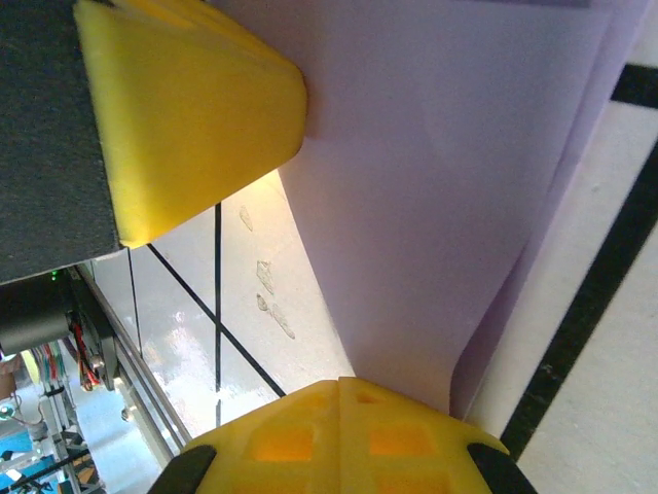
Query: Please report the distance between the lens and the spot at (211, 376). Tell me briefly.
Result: The estimated depth of the spot at (211, 376) from the camera is 170 mm.
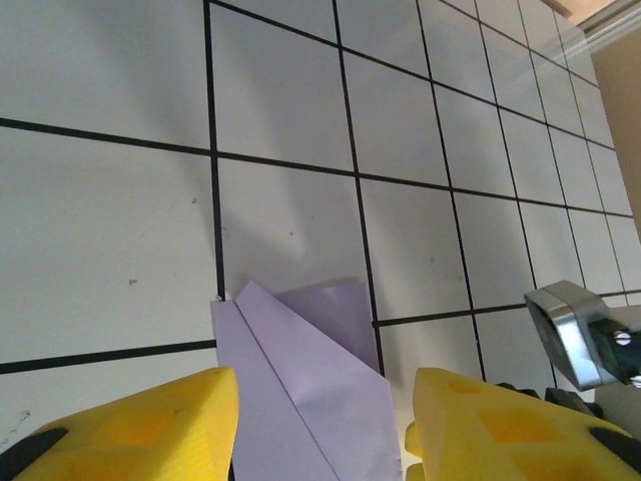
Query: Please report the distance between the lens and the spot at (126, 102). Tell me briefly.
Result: The estimated depth of the spot at (126, 102) from the camera is 195 mm.
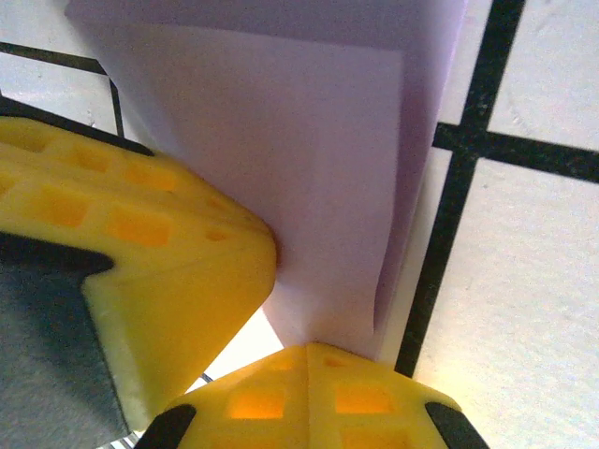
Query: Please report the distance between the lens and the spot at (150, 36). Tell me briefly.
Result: The estimated depth of the spot at (150, 36) from the camera is 87 mm.
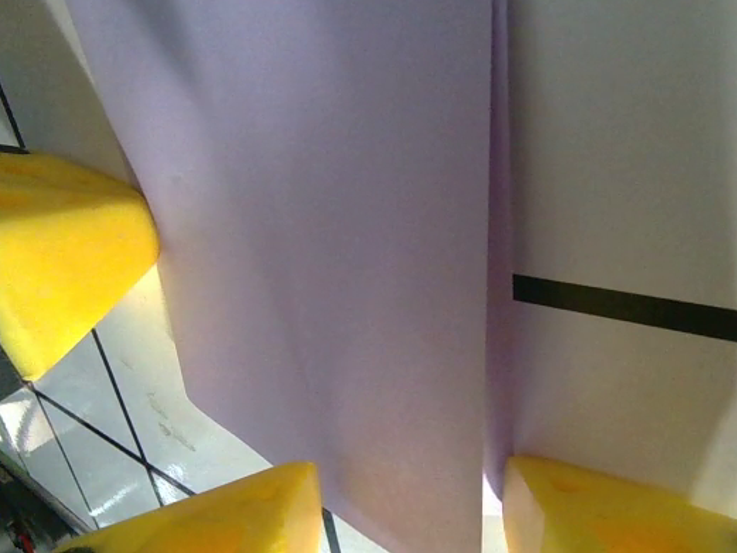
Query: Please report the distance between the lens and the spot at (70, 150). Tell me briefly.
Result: The estimated depth of the spot at (70, 150) from the camera is 145 mm.
